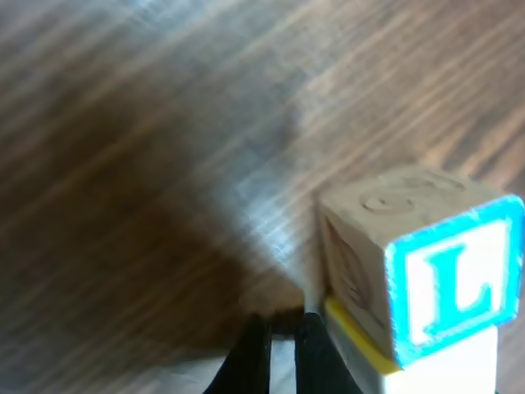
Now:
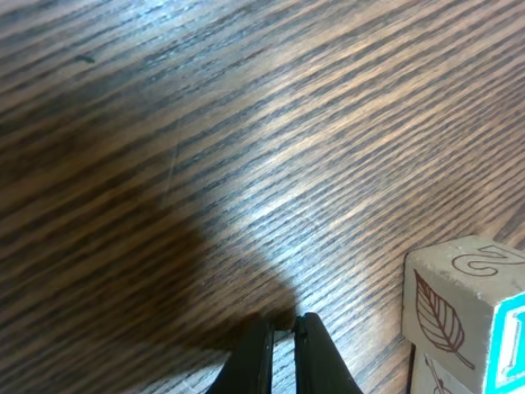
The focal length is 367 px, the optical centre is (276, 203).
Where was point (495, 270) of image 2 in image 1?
[410, 203]
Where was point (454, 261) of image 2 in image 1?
[364, 198]
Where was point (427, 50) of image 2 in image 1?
out of view
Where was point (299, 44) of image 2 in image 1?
out of view
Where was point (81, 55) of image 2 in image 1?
out of view
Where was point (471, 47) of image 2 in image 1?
out of view
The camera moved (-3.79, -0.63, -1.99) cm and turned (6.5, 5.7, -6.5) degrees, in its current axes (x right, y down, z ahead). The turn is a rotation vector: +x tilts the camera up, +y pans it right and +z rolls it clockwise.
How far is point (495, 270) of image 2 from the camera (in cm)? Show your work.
Same point in image 1: (410, 203)
Lens distortion: small
Corrected for the turn = (410, 203) rotated by (-6.5, -5.7, 6.5) degrees = (368, 257)
Disparity in x = 368 − 495 = -127 px
Pixels from centre = 368 − 276 = 92 px
Depth = (focal length × move right − pixels from centre × move ahead) ÷ disparity = (367 × (-3.79) − 92 × (-1.99)) ÷ (-127) = (-1390.93 − (-183.08)) ÷ (-127) = -1207.85 ÷ (-127) = 9.5 cm
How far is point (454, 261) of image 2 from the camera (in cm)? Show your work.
Same point in image 1: (364, 198)
Lens distortion: small
Corrected for the turn = (364, 198) rotated by (-6.5, -5.7, 6.5) degrees = (324, 247)
Disparity in x = 324 − 454 = -130 px
Pixels from centre = 324 − 276 = 48 px
Depth = (focal length × move right − pixels from centre × move ahead) ÷ disparity = (367 × (-3.79) − 48 × (-1.99)) ÷ (-130) = (-1390.93 − (-95.52)) ÷ (-130) = -1295.41 ÷ (-130) = 10.0 cm
